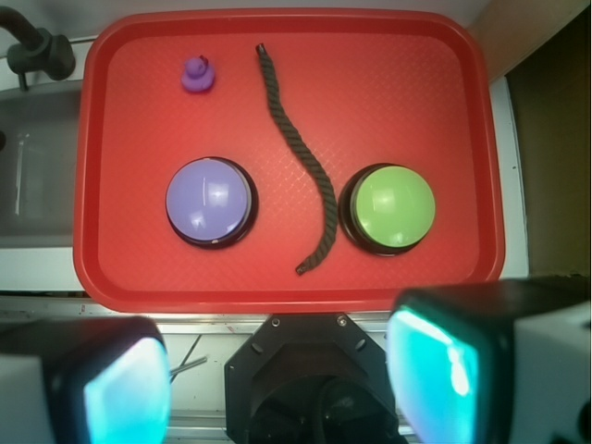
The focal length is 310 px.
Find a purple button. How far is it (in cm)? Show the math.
Position in the image: (210, 201)
Edges: (209, 158), (209, 245)
Size in pixels = 245 - 158 = 87 px
Physical size ~ 8.1 cm
Depth = focal length * physical size / size in pixels = 310 * 8.1 / 87 = 28.9 cm
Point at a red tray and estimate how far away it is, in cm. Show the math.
Position in the image: (445, 92)
Edges: (78, 161), (497, 161)
Size in pixels = 497 - 78 = 419 px
Physical size ~ 43.4 cm
Depth = focal length * physical size / size in pixels = 310 * 43.4 / 419 = 32.1 cm
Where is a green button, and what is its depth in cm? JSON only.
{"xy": [390, 206], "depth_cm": 28.0}
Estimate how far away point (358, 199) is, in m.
0.282
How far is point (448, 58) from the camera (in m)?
0.320
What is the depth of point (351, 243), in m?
0.306
